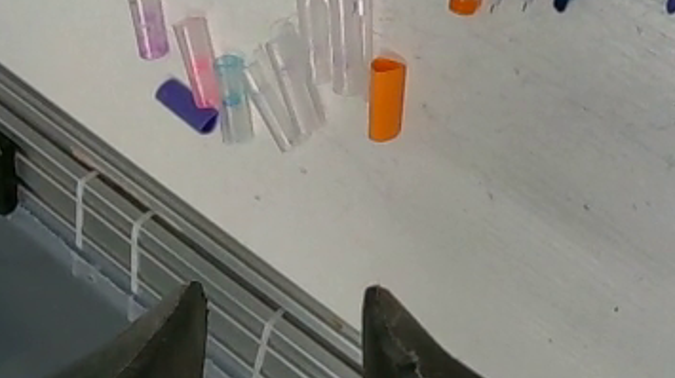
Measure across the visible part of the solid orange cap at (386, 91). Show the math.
Physical size ≈ 3.3 cm
Opposite edges: (384, 142), (389, 54)
Size in the image = √((389 − 384)² + (142 − 54)²) = 88 px
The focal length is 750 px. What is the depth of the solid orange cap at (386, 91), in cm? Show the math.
Distance from the camera = focal length × physical size ÷ size in the image = 750 × 3.3 ÷ 88 = 28.1 cm
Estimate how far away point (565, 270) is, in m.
0.280
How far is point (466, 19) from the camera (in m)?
0.253
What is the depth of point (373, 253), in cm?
33.6
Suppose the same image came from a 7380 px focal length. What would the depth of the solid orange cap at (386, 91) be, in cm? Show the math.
Distance from the camera = focal length × physical size ÷ size in the image = 7380 × 3.3 ÷ 88 = 276.8 cm
